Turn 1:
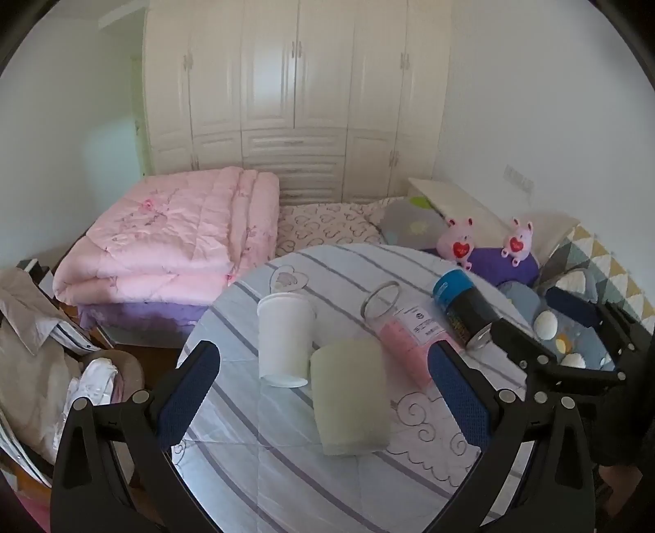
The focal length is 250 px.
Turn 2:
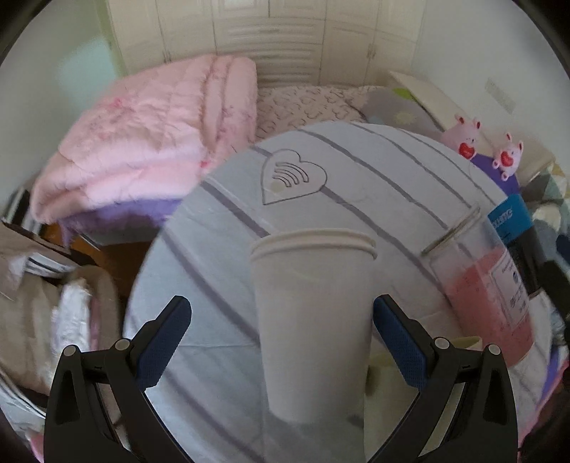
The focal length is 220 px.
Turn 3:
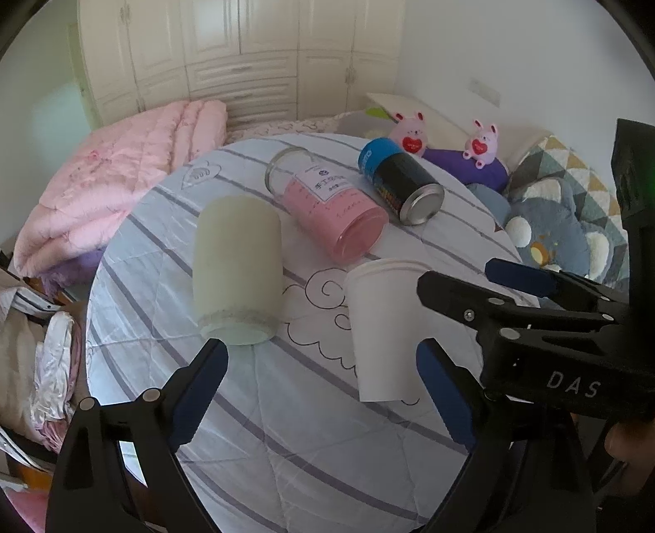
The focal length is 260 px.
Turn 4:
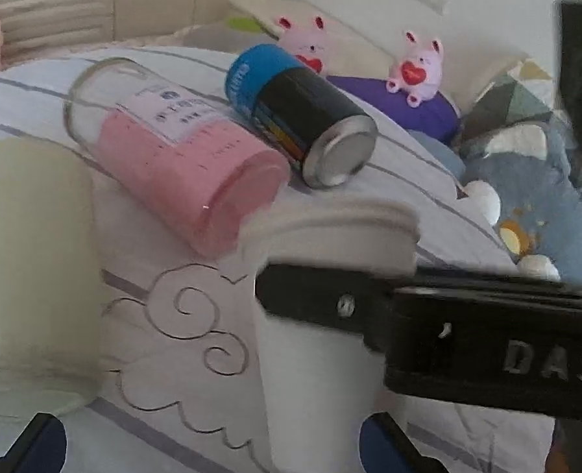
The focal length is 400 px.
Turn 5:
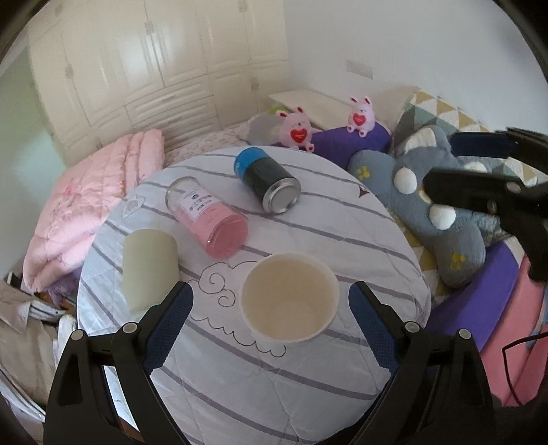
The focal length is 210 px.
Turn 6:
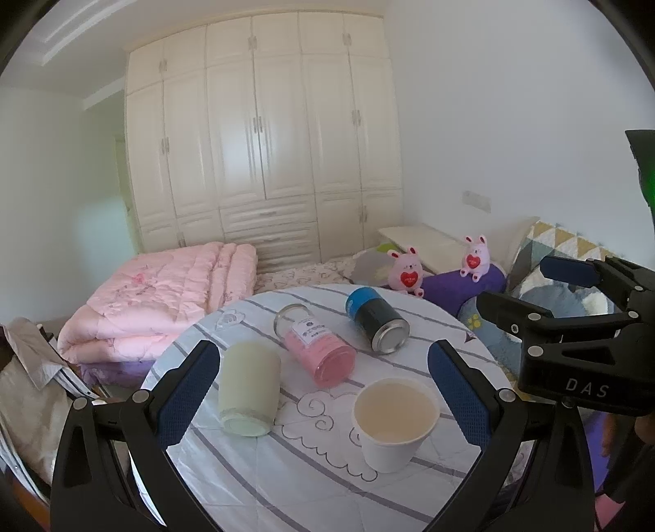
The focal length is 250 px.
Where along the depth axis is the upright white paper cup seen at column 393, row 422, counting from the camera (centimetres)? 17.5 centimetres
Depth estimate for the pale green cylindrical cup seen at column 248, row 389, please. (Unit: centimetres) 24.3 centimetres
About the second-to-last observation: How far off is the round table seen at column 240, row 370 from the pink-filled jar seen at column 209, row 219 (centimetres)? 17.3 centimetres
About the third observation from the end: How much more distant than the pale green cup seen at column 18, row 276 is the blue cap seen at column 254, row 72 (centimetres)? 16.6 centimetres
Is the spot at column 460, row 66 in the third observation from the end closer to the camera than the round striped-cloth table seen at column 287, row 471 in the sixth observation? no
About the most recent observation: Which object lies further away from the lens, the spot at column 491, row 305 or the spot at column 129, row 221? the spot at column 129, row 221
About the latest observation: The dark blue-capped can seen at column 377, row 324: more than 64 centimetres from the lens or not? no
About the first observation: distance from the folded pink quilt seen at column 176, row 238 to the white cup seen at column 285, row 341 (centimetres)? 71.4 centimetres
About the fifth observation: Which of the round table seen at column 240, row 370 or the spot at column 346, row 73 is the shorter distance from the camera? the round table seen at column 240, row 370
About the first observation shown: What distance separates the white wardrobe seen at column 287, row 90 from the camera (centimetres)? 143.7 centimetres
